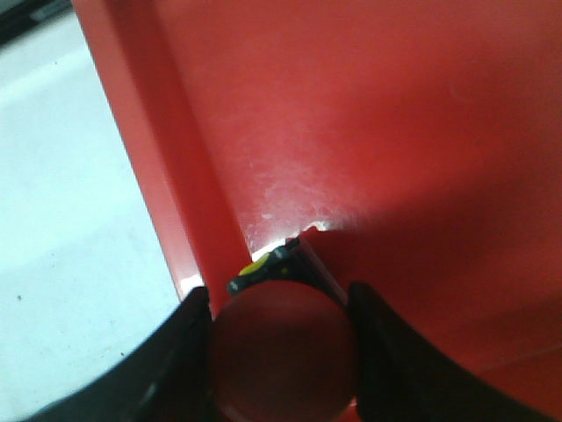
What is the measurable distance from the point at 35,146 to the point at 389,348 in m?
0.205

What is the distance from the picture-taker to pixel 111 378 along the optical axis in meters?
0.071

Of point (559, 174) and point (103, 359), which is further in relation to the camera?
point (103, 359)

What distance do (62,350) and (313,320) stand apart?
171 mm

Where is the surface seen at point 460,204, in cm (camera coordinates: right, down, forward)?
(7.5, 0.1, 17.9)

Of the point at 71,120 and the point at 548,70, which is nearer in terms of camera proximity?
the point at 548,70

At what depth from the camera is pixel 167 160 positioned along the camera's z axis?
0.173 metres

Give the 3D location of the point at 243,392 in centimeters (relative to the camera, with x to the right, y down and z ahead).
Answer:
(-0.7, 4.0, 9.0)

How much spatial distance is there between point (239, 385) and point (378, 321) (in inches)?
1.21

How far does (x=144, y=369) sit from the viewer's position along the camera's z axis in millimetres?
74

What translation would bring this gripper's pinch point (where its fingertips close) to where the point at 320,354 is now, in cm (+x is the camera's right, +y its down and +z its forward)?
(0.6, 0.0, -2.5)

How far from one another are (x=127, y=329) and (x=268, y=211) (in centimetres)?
8.9

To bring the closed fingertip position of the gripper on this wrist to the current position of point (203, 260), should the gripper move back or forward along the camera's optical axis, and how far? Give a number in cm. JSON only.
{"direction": "forward", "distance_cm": 5.3}

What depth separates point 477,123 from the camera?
7.01 inches

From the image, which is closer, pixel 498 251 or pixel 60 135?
pixel 498 251

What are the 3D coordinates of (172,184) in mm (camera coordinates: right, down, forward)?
(-42, -7, 171)

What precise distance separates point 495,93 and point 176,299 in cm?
16.5

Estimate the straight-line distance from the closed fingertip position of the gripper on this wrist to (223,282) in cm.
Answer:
6.3

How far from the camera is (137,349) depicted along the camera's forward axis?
0.082 meters

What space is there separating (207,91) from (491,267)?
0.143 metres

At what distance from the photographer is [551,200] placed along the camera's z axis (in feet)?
0.566

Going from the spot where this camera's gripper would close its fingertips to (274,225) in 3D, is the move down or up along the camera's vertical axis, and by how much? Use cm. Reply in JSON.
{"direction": "up", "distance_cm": 2.1}

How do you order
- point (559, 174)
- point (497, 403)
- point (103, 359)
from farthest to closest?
point (103, 359)
point (559, 174)
point (497, 403)

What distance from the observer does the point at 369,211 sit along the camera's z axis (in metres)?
0.186

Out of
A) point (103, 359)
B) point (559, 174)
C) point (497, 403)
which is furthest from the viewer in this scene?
point (103, 359)

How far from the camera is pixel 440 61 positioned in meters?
0.181

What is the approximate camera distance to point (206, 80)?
7.83 inches
